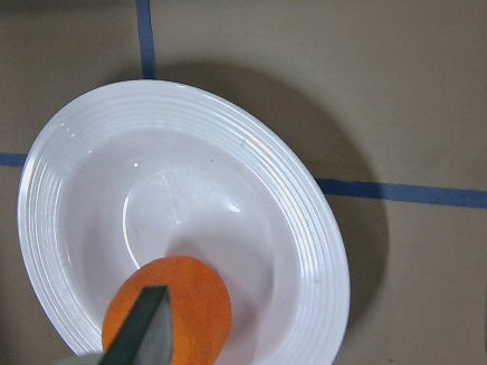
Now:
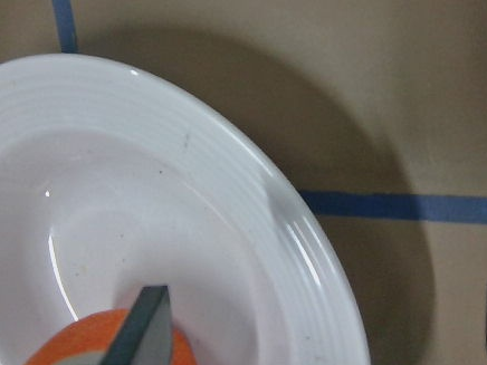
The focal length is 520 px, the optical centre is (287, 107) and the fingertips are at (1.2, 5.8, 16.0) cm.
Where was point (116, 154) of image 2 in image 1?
[184, 147]
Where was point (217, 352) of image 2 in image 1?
[241, 285]
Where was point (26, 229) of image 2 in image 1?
[106, 197]
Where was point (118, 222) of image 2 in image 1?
[174, 194]
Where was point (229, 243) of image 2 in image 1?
[256, 211]
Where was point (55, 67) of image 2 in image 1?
[155, 89]
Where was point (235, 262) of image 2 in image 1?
[258, 224]
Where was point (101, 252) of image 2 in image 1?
[158, 215]
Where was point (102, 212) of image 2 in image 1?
[163, 187]
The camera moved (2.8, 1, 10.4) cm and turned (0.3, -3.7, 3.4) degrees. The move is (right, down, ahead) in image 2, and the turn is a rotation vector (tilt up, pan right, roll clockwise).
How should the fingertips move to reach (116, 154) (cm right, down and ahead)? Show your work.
Match in image 1: (184, 147)
Lens distortion: small
Without the rotation = (184, 147) rotated by (-0.3, 3.7, -3.4) degrees = (221, 154)
Shift in x = 221 − 116 = 105 px
Pixels from centre = 221 − 287 = -66 px
Depth = (focal length × move right − pixels from centre × move ahead) / shift = (520 × 2.8 − (-66) × 10.4) / 105 = (1456 − (-686.4)) / 105 = 2142.4 / 105 = 20.4 cm
Right of the camera = (x − centre x) × depth / focal length = (116 − 287) × 20.4 / 520 = -6.7 cm
Down from the camera = (y − centre y) × depth / focal length = (154 − 107) × 20.4 / 520 = 1.8 cm
Offset = (right, down, depth) − fingertips = (-6.7, 1.8, 20.4) − (1.2, 5.8, 16.0) = (-7.9, -4.0, 4.4) cm
Between the fingers? no
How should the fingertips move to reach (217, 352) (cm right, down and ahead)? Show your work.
Match in image 1: (241, 285)
Lens distortion: small
Without the rotation = (241, 285) rotated by (-0.3, 3.7, -3.4) degrees = (285, 289)
Shift in x = 285 − 217 = 68 px
Pixels from centre = 285 − 287 = -2 px
Depth = (focal length × move right − pixels from centre × move ahead) / shift = (520 × 2.8 − (-2) × 10.4) / 68 = (1456 − (-20.8)) / 68 = 1476.8 / 68 = 21.7 cm
Right of the camera = (x − centre x) × depth / focal length = (217 − 287) × 21.7 / 520 = -2.9 cm
Down from the camera = (y − centre y) × depth / focal length = (352 − 107) × 21.7 / 520 = 10.2 cm
Offset = (right, down, depth) − fingertips = (-2.9, 10.2, 21.7) − (1.2, 5.8, 16.0) = (-4.1, 4.4, 5.7) cm
Between the fingers? no
